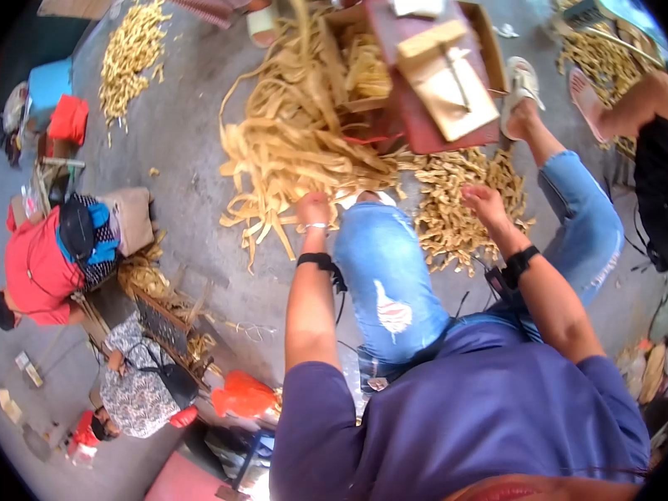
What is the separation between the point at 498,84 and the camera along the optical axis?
341 mm

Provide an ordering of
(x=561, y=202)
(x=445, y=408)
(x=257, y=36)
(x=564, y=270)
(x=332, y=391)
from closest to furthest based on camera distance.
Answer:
(x=445, y=408), (x=332, y=391), (x=564, y=270), (x=561, y=202), (x=257, y=36)

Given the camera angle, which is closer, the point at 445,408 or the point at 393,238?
the point at 445,408

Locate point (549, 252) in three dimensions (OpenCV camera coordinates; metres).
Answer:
(0.391, 0.005, 0.344)

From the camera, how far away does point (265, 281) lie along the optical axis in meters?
0.998

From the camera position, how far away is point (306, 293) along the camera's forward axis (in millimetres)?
398

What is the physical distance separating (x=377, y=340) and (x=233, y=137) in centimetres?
75.0

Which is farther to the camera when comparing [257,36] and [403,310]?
[257,36]

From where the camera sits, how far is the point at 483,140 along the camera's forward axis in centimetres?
24.8

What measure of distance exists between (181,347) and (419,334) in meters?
0.969

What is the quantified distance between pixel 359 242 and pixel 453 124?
0.176 metres

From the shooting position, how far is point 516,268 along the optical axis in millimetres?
332

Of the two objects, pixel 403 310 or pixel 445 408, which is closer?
pixel 445 408

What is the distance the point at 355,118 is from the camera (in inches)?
23.46

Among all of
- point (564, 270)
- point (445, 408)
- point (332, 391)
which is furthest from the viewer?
point (564, 270)

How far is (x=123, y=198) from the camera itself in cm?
76.6

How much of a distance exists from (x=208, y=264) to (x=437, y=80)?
1089 millimetres

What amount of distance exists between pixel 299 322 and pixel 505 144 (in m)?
0.717

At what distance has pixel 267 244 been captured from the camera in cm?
92.9

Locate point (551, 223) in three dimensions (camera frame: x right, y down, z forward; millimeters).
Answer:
(678, -82, 584)

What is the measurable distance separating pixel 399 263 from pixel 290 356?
0.667 feet

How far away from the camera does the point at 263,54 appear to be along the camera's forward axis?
598 mm

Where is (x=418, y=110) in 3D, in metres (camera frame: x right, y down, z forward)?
(0.098, -0.162, 0.255)
